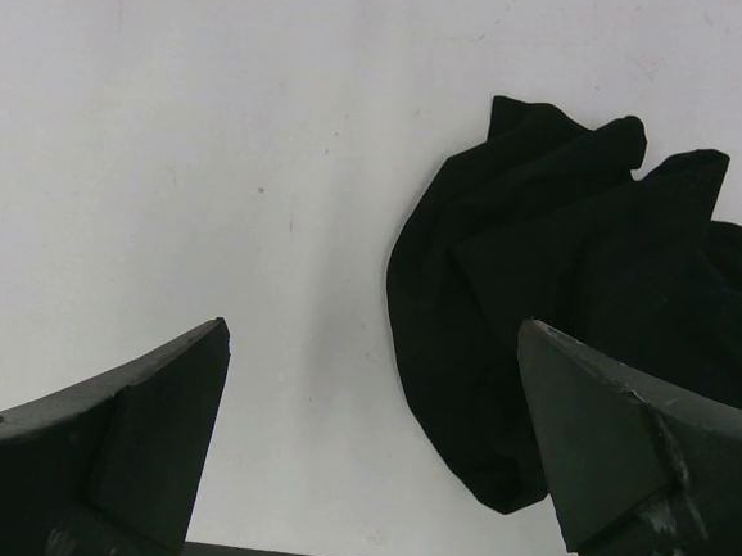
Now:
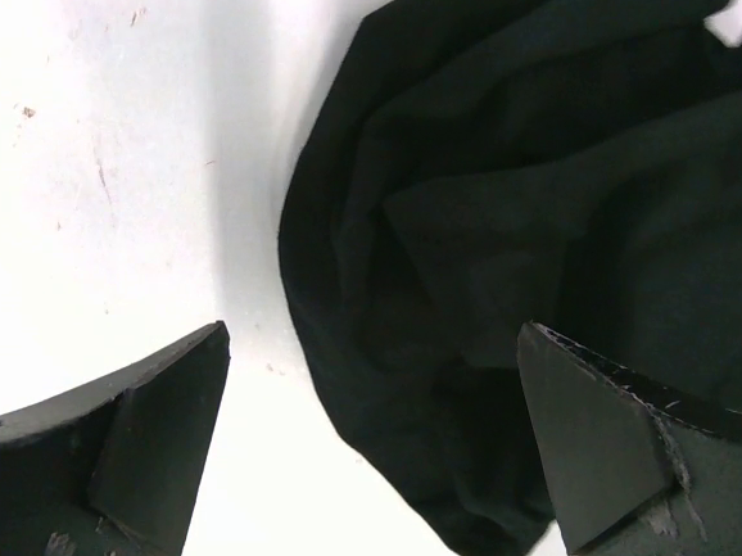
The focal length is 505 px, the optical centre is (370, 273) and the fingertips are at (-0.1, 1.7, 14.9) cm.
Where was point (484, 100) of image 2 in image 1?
[510, 196]
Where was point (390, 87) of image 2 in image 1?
[460, 191]
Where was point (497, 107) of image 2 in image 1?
[517, 200]
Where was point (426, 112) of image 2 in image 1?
[479, 202]
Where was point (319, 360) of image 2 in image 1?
[405, 349]
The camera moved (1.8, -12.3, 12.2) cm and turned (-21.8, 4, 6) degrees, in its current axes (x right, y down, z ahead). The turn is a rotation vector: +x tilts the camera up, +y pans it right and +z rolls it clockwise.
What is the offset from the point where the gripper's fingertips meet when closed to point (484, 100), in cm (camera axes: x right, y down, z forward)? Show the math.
Same point in image 1: (510, 196)
Lens distortion: small
With the camera's turn undone = (510, 196) rotated by (21.8, -4, -6) degrees = (470, -36)
Disparity in y = -36 − 100 = -136 px
Pixels from centre = -36 − 273 = -309 px
Depth = (focal length × move down − pixels from centre × move ahead) ÷ disparity = (505 × (-12.3) − (-309) × 12.2) ÷ (-136) = (-6211.5 − (-3769.8)) ÷ (-136) = -2441.7 ÷ (-136) = 18.0 cm
Right of the camera = (x − centre x) × depth ÷ focal length = (484 − 370) × 18.0 ÷ 505 = 4.1 cm
Down from the camera = (y − centre y) × depth ÷ focal length = (100 − 273) × 18.0 ÷ 505 = -6.2 cm
From the fingertips = (right, down, depth) − fingertips = (4.1, -6.2, 18.0) − (-0.1, 1.7, 14.9) = (4.2, -7.9, 3.1) cm
Would closing now pinch that exact spot? no
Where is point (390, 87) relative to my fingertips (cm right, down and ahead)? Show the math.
Same point in image 1: (460, 191)
Lens distortion: small
With the camera's turn undone = (460, 191) rotated by (21.8, -4, -6) degrees = (413, -37)
Disparity in y = -37 − 87 = -124 px
Pixels from centre = -37 − 273 = -310 px
Depth = (focal length × move down − pixels from centre × move ahead) ÷ disparity = (505 × (-12.3) − (-310) × 12.2) ÷ (-124) = (-6211.5 − (-3782)) ÷ (-124) = -2429.5 ÷ (-124) = 19.6 cm
Right of the camera = (x − centre x) × depth ÷ focal length = (390 − 370) × 19.6 ÷ 505 = 0.8 cm
Down from the camera = (y − centre y) × depth ÷ focal length = (87 − 273) × 19.6 ÷ 505 = -7.2 cm
From the fingertips = (right, down, depth) − fingertips = (0.8, -7.2, 19.6) − (-0.1, 1.7, 14.9) = (0.9, -8.9, 4.7) cm
Would closing now pinch that exact spot? no
